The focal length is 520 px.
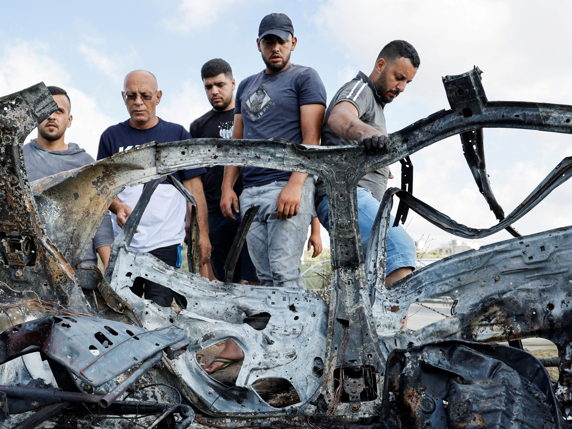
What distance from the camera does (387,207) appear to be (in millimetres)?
3100

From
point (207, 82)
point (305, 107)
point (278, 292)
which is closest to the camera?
point (278, 292)

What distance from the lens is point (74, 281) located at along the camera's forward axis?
9.81ft

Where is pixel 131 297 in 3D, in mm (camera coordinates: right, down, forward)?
(-957, 519, 3305)

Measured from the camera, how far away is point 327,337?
2776 millimetres

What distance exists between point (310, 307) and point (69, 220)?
1.56 meters

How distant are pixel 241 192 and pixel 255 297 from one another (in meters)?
1.37

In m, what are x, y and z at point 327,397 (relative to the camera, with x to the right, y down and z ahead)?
(0.21, 0.93, 2.63)

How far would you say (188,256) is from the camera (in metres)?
3.82

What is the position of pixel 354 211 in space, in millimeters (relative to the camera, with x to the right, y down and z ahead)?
(391, -16, 2929)

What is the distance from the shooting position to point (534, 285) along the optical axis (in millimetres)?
2565

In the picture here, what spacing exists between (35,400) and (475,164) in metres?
2.48

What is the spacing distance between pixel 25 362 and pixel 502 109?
9.08 feet

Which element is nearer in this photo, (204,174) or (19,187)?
(19,187)

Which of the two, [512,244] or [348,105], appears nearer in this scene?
[512,244]

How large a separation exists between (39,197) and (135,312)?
0.88 metres

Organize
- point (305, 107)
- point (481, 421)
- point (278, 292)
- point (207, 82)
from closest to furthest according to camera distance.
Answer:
point (481, 421)
point (278, 292)
point (305, 107)
point (207, 82)

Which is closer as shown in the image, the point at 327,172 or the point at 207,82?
the point at 327,172

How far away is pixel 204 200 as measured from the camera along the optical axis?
4309 mm

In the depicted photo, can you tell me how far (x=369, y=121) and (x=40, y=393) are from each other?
260cm

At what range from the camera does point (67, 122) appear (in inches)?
187

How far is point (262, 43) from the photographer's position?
4.05m

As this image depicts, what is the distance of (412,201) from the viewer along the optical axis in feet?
10.4
